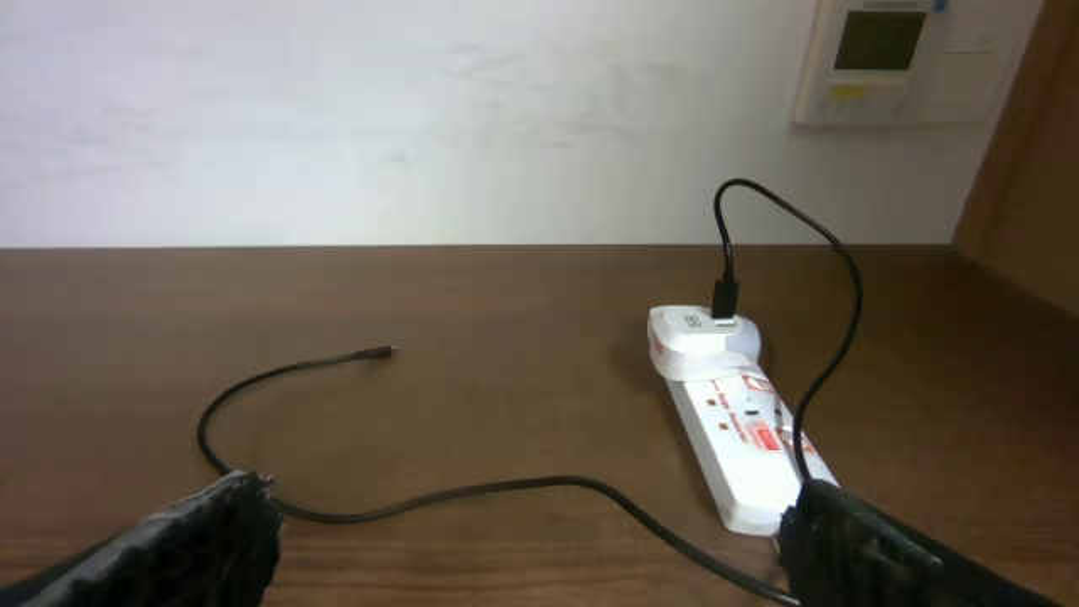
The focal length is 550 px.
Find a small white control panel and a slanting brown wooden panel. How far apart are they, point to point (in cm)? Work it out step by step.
Small white control panel: at (885, 61), depth ≈ 54.3 cm
Slanting brown wooden panel: at (1034, 169), depth ≈ 55.2 cm
Offset across the image ≈ 18.9 cm
Depth offset = 55.2 - 54.3 = 0.9 cm
Straight-line distance = sqrt(offset across the image^2 + depth offset^2) = sqrt(18.9^2 + 0.9^2) = 18.9 cm
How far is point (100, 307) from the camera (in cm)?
48.6
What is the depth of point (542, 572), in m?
0.270
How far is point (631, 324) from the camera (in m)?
0.479
